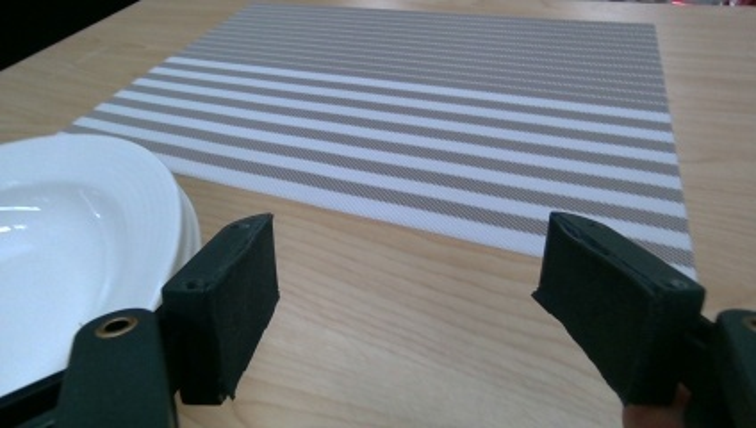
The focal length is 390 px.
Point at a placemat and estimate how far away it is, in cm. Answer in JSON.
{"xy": [428, 115], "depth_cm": 29.1}
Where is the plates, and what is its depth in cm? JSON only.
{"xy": [81, 222], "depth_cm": 20.2}
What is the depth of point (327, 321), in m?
0.188
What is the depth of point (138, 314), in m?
0.064
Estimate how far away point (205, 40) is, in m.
0.425
